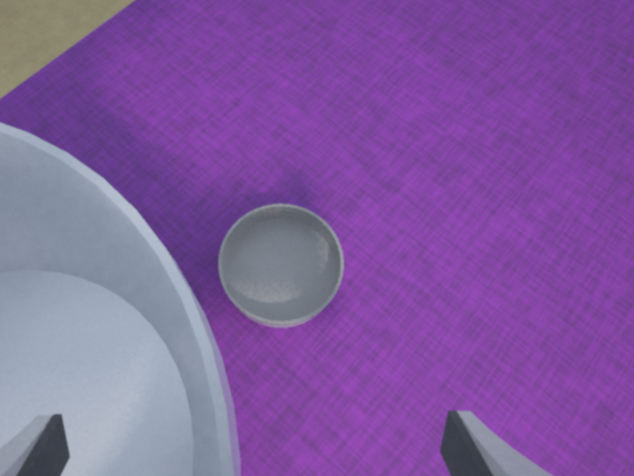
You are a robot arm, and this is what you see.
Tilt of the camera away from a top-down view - 21°
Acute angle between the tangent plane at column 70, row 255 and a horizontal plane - 60°
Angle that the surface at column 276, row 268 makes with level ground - 0°
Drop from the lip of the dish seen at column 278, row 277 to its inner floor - 13mm
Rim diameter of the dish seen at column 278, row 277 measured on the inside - 55mm
